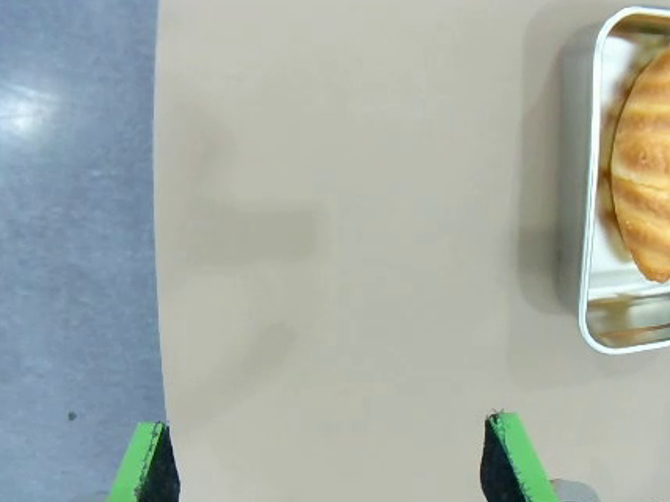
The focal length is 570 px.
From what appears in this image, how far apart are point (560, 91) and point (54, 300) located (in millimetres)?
1225

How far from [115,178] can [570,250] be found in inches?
41.01

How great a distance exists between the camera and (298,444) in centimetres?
36.3

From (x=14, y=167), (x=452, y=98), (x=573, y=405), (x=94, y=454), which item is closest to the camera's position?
(x=452, y=98)

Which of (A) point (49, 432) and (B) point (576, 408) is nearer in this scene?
(B) point (576, 408)

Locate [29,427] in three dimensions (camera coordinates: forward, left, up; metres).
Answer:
(1.322, 0.822, -0.460)

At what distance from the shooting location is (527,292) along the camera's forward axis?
13.34 inches

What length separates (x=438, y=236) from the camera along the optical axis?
0.323 m

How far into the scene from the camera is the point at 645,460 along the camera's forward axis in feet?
1.299

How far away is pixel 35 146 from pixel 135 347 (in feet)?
1.688

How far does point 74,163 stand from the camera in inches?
44.67

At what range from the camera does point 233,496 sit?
14.78 inches

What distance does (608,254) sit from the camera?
1.092ft

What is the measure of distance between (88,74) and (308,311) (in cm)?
99.0

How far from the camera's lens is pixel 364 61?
29.1cm

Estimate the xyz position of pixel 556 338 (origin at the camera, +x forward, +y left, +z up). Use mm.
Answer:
(351, -145, -56)

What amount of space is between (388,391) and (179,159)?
191mm

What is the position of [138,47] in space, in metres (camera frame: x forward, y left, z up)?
(1.076, 0.402, 0.420)

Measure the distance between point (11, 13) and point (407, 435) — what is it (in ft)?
3.891

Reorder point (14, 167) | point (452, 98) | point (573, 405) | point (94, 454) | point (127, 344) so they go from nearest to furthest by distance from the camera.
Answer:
point (452, 98)
point (573, 405)
point (14, 167)
point (127, 344)
point (94, 454)

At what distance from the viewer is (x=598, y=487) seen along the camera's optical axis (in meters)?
0.396

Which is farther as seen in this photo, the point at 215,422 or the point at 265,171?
the point at 215,422

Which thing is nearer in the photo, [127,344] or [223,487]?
[223,487]
